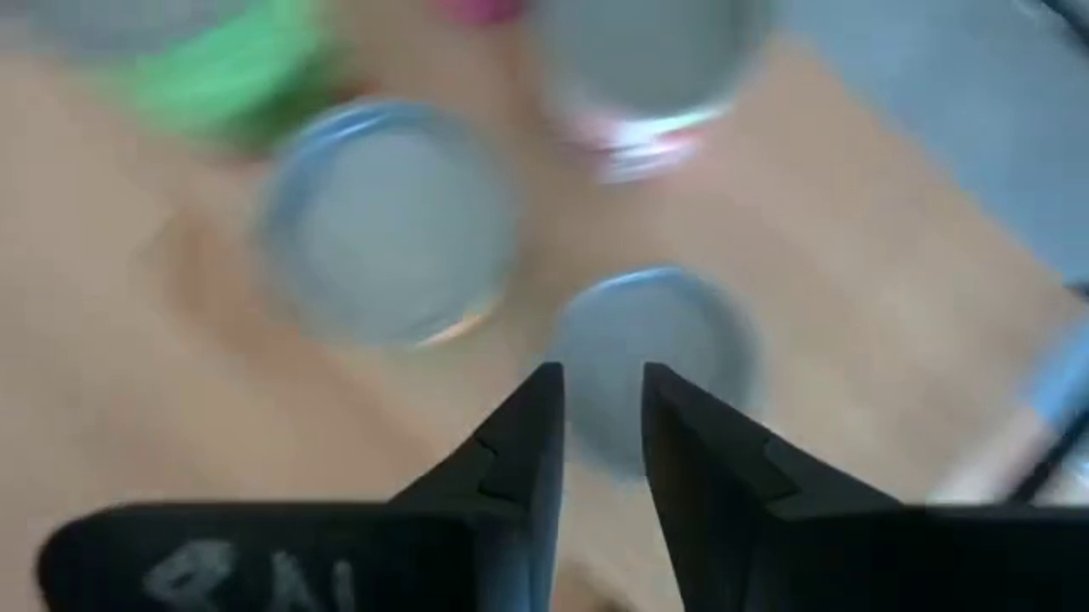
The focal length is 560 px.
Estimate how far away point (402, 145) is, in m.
0.145
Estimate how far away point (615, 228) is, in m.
0.202
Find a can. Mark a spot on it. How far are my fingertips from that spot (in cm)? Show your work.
Where the fingertips would meet: pixel (596, 401), depth ≈ 10.9 cm
Can: pixel (387, 237), depth ≈ 14.2 cm
Forward = object depth − fingertip depth = 14.2 − 10.9 = 3.3 cm
Right of the fingertips ≈ -5.1 cm
Down from the fingertips ≈ -3.7 cm
Total distance = √(forward² + right² + down²) = √(3.3² + (-5.1)² + (-3.7)²) = 7.1 cm
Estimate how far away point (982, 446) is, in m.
0.199
